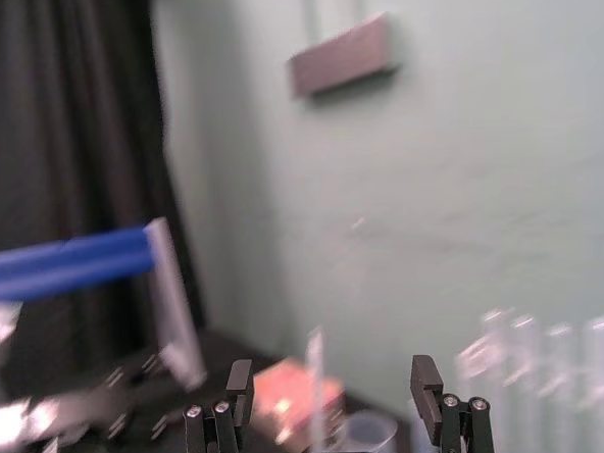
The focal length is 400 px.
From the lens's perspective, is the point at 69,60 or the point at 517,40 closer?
the point at 517,40

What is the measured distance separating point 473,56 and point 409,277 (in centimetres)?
41.4

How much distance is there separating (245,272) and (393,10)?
2.877ft

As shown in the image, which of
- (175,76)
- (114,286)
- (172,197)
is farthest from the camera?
(175,76)

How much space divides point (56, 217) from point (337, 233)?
2.608 ft

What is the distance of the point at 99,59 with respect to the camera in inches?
36.52

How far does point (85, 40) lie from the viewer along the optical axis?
0.96 metres

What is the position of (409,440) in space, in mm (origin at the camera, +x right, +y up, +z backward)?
(132, -263, -485)

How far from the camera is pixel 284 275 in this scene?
114.4cm

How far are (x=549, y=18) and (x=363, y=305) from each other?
63.6 cm

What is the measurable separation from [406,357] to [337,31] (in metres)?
0.70

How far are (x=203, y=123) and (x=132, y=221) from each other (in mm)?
467

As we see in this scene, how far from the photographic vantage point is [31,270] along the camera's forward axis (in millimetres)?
578

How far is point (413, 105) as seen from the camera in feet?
2.35

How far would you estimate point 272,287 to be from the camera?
1205mm

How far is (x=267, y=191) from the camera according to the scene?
1.11m

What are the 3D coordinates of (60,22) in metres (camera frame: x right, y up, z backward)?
(-0.616, 0.521, -1.033)

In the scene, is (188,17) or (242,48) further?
(188,17)

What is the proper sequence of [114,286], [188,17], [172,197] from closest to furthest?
[172,197] < [114,286] < [188,17]

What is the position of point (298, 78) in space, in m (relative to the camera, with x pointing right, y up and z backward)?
(-0.008, 0.321, -0.870)

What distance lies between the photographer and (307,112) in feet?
3.05

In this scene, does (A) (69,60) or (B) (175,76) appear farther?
(B) (175,76)

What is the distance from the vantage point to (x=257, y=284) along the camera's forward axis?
126.9 cm
